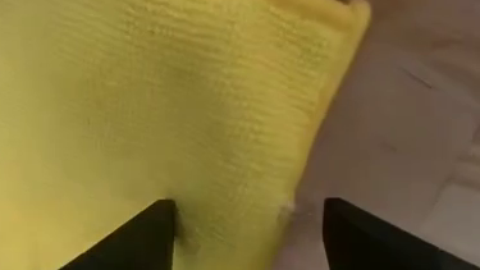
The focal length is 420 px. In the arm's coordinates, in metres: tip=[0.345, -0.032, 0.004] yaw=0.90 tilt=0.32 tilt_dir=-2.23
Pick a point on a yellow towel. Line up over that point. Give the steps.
Yellow towel: at (65, 69)
Going straight down, the gripper lands at: (260, 204)
Error right in the image ≈ -0.057 m
Error up in the image ≈ 0.035 m
Image right, in the arm's axes = (cos(yaw), sin(yaw)) = (cos(0.90), sin(0.90)) = (0.622, 0.783)
Image up, in the arm's axes = (-sin(yaw), cos(yaw)) = (-0.783, 0.622)
Move = error right × image right + error up × image up = -0.057 × (0.622, 0.783) + 0.035 × (-0.783, 0.622) = (-0.063, -0.023) m
Goal = tip + move = (0.345, -0.032) + (-0.063, -0.023) = (0.282, -0.055) m
Distance to move = √((-0.063)² + (-0.023)²) = 0.067 m
Lined up already (within 0.02 m)? 0.067 ≥ 0.02, so no
